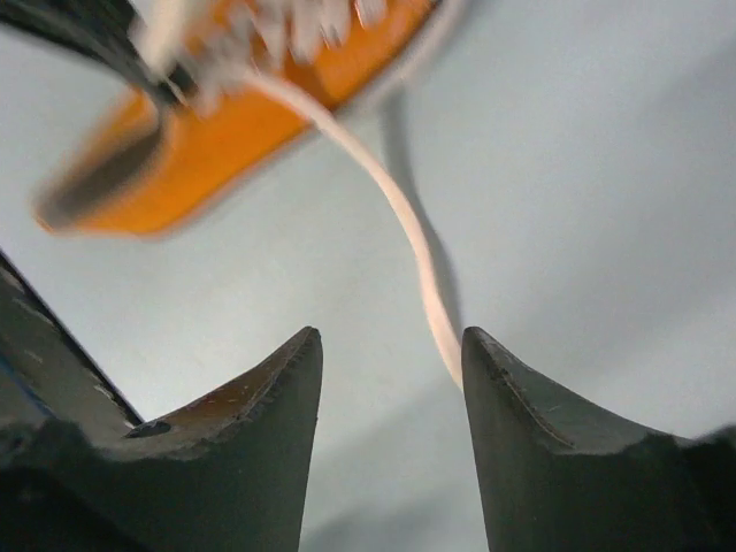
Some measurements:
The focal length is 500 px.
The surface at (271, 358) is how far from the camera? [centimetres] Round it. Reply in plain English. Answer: From where the picture was taken, the surface at (271, 358) is about 12 centimeters away.
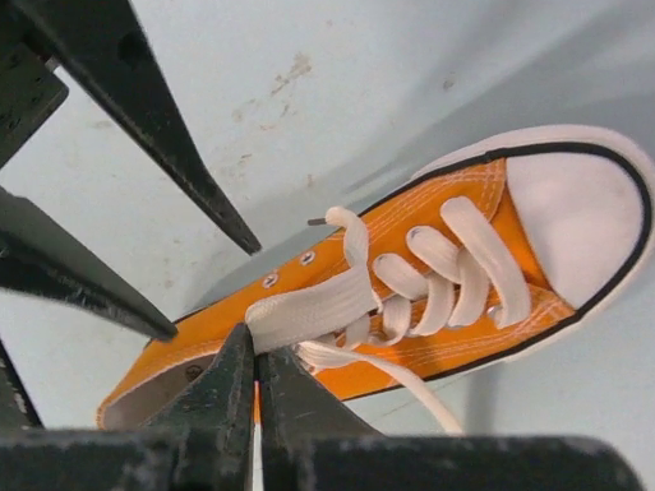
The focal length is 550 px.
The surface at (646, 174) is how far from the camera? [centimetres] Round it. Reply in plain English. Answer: From where the picture was taken, the surface at (646, 174) is about 21 centimeters away.
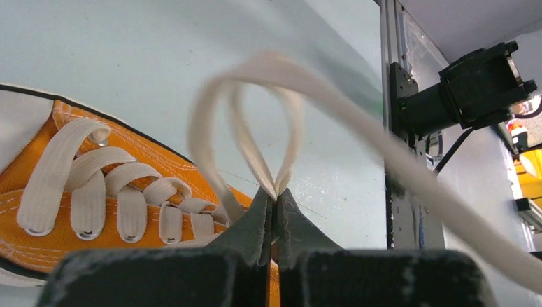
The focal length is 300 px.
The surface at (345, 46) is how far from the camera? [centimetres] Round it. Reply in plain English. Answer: From where the picture was taken, the surface at (345, 46) is about 41 centimeters away.
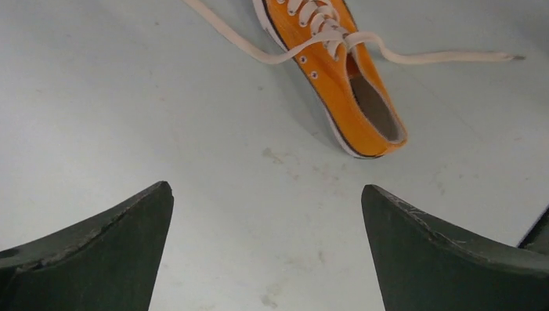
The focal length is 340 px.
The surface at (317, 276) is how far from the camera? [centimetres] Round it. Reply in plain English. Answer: From where the picture was taken, the surface at (317, 276) is about 35 centimeters away.
